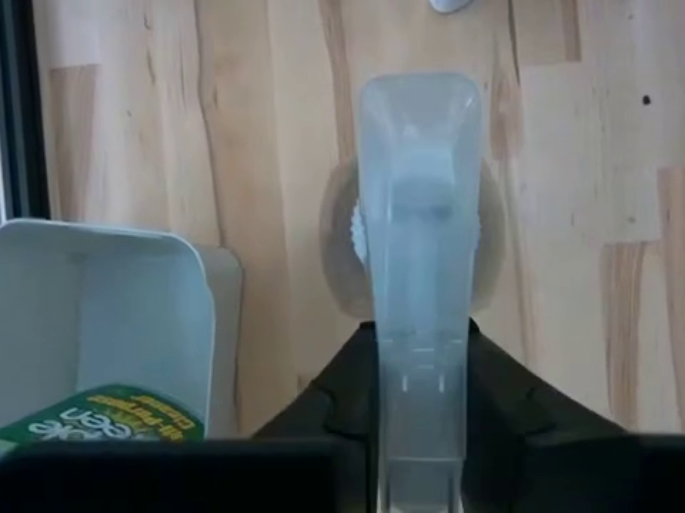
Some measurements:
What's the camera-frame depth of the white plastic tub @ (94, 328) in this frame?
Maybe 37 centimeters.
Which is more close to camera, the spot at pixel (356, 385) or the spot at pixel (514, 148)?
The spot at pixel (356, 385) is closest.
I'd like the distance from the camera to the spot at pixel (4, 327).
About 31 centimeters from the camera.
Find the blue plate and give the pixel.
I can't find the blue plate in this picture.
